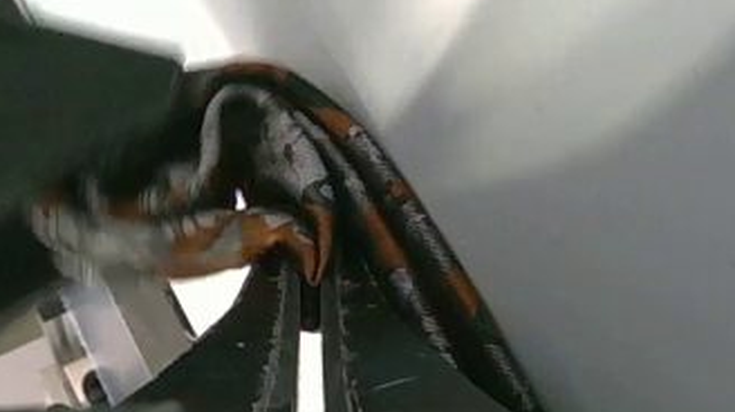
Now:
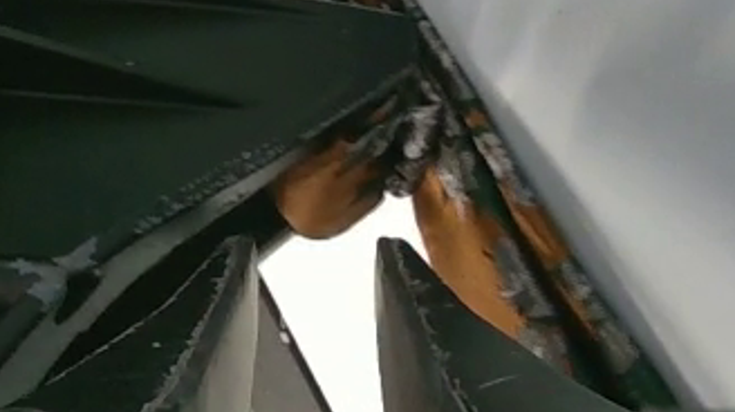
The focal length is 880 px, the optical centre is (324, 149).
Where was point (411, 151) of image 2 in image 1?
moved
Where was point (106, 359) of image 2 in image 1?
on the gripper
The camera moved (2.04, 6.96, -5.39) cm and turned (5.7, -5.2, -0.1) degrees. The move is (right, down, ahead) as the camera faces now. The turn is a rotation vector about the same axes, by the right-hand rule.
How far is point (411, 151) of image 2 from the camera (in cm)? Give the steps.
In image 1: it moved, so can't triangulate
Depth by eye: about 17.2 cm
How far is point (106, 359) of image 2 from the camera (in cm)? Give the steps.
In image 1: it moves with the camera, so can't triangulate
Depth by eye: about 9.0 cm
